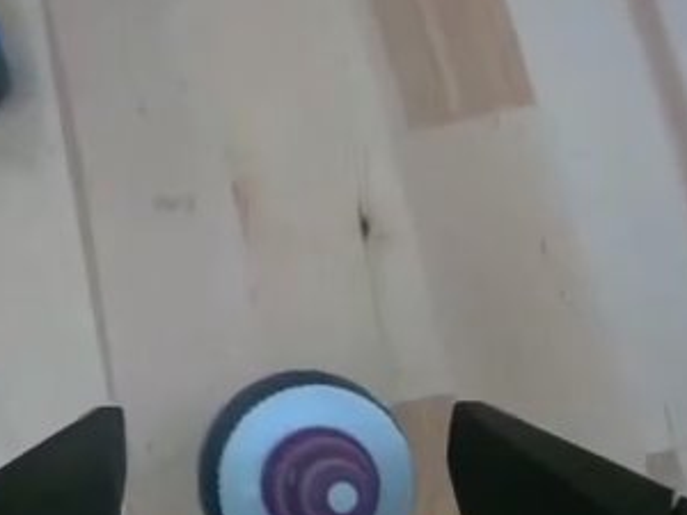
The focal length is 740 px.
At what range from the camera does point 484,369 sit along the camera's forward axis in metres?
0.204

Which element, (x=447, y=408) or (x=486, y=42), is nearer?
(x=447, y=408)

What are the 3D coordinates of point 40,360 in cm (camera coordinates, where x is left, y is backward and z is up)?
(8.1, -18.8, -2.7)

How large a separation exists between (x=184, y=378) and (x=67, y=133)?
0.078 meters

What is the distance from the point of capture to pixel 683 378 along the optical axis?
0.210 metres

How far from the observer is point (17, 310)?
0.191 meters

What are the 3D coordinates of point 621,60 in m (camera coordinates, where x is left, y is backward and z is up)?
(-0.079, -0.232, 0.056)

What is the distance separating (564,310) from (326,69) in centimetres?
9.4

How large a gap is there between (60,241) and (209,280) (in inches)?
1.69

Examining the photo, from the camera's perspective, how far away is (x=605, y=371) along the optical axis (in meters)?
0.208

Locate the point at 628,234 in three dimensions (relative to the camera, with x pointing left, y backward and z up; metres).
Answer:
(-0.077, -0.219, 0.006)

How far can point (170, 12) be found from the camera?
21.8 cm

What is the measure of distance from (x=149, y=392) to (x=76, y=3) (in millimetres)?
117

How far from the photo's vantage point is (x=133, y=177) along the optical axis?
204mm

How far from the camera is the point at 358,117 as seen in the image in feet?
0.713

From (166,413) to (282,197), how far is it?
6.7 cm

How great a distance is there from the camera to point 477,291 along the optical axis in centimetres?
20.9

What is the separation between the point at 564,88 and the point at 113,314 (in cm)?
14.3

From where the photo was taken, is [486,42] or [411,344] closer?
[411,344]

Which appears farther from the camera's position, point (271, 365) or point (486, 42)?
point (486, 42)

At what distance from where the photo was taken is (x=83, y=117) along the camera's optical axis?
207mm
